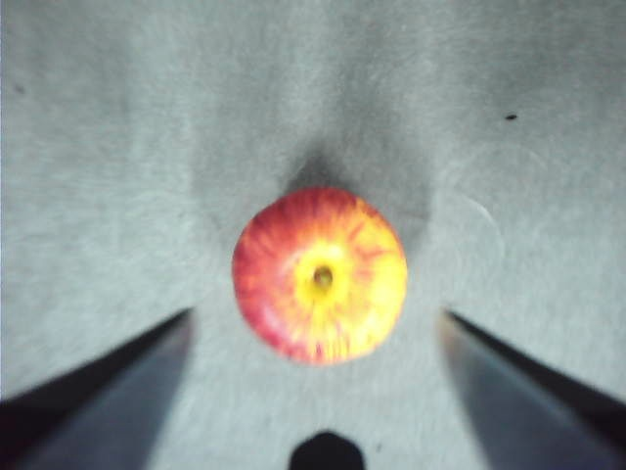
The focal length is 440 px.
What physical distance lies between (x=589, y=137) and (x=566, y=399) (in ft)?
0.573

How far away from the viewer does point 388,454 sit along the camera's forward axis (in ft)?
0.818

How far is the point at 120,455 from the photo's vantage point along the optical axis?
0.291 feet

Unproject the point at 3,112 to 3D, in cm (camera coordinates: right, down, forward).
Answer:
(-16.6, -6.4, 23.1)

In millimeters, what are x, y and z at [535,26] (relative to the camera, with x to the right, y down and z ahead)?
(101, -97, 208)

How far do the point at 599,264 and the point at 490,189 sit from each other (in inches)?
2.66

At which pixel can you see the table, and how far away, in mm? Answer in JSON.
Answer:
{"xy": [117, 147], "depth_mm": 230}

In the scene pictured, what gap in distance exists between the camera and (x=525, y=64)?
0.692 feet

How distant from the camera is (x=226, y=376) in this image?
9.78 inches

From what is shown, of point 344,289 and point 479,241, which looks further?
point 479,241

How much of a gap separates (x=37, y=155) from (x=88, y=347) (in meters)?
0.109

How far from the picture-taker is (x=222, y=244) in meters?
0.236

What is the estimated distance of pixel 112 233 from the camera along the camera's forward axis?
9.40 inches

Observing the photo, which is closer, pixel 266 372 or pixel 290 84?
pixel 290 84

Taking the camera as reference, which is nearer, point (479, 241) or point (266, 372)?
point (479, 241)

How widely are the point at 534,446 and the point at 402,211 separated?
0.150 meters

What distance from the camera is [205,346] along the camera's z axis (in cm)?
24.6

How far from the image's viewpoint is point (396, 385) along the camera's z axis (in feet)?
0.795
